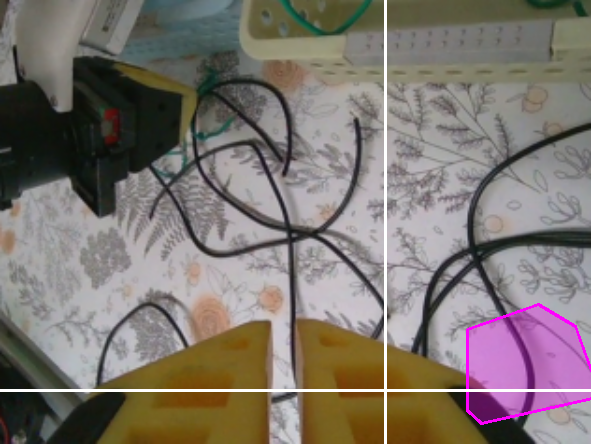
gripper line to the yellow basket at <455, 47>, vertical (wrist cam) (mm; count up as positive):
+46
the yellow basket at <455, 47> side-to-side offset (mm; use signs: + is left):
-67
